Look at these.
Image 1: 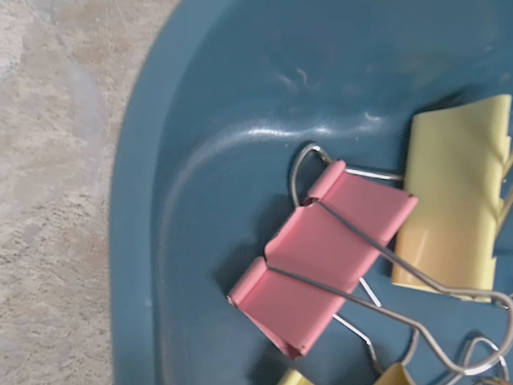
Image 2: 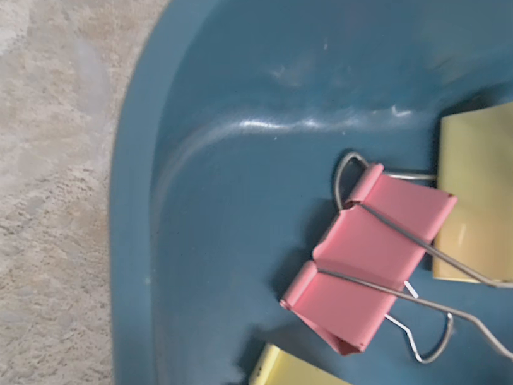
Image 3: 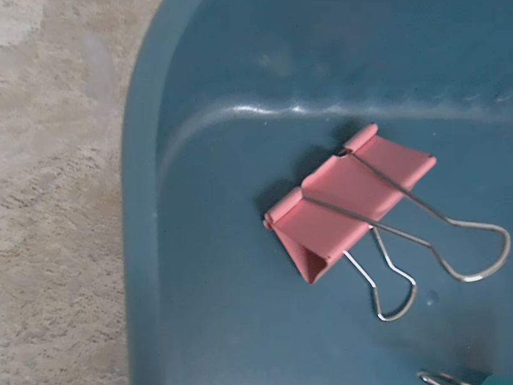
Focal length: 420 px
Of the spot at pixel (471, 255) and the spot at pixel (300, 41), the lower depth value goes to the spot at pixel (300, 41).
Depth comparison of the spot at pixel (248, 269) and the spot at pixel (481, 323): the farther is the spot at pixel (481, 323).
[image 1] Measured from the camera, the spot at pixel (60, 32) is 4.4 in away.
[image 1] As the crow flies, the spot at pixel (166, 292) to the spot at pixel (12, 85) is 2.6 in.
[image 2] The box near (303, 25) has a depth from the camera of 4.2 in.
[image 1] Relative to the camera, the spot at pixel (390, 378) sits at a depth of 4.8 in.
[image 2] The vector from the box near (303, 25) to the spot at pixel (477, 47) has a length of 2.2 in.
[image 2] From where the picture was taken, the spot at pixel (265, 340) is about 4.9 in away.
